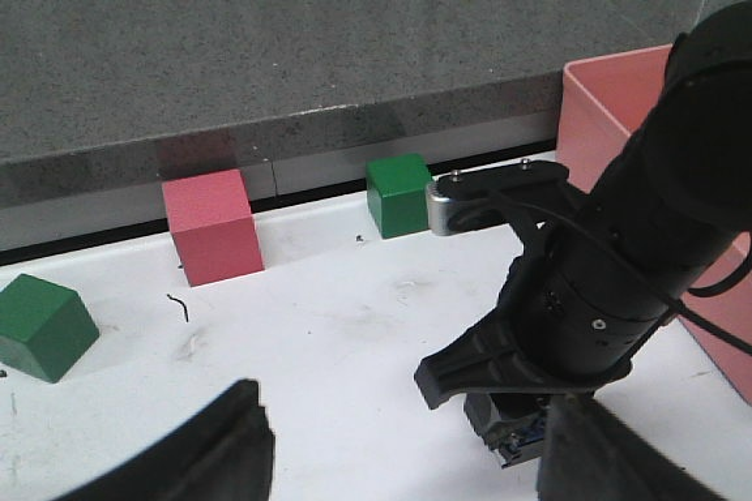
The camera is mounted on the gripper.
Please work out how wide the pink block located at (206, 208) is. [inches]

2.2 inches or so.

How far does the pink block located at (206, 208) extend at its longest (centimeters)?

I'd say 8.1 centimeters.

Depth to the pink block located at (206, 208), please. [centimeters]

Roughly 48.3 centimeters from the viewpoint.

